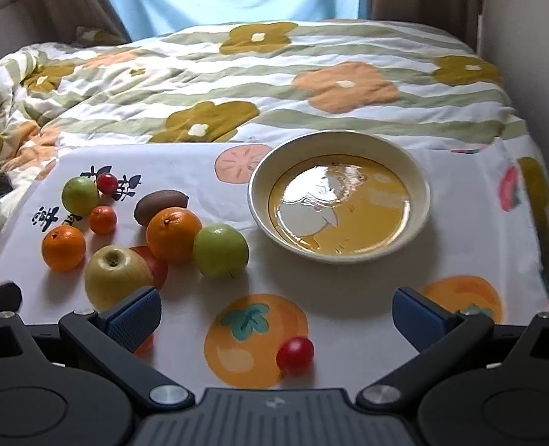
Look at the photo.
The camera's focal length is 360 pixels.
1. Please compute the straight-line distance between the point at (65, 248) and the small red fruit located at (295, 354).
11.1 inches.
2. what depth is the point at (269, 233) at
13.8 inches.
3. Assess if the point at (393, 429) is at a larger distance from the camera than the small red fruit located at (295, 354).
No.
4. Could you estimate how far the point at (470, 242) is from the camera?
14.0 inches.
